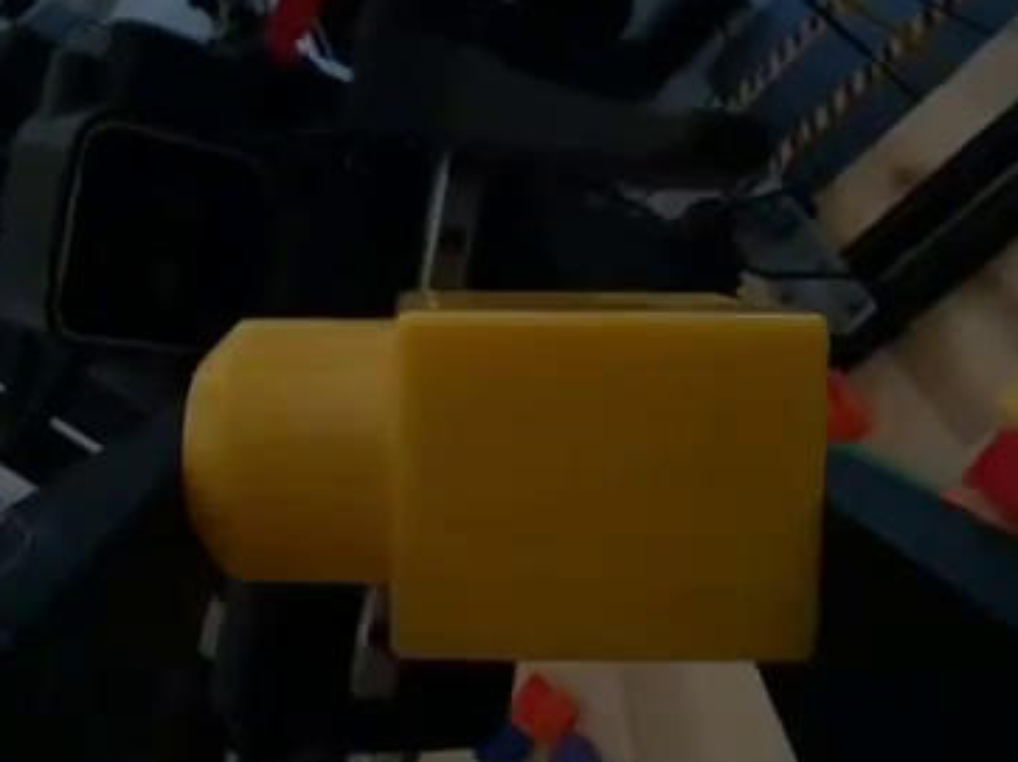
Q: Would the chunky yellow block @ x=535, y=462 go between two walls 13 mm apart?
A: nope
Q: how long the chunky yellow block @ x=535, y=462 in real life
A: 5.8 cm
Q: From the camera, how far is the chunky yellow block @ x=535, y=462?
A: 8.2 cm
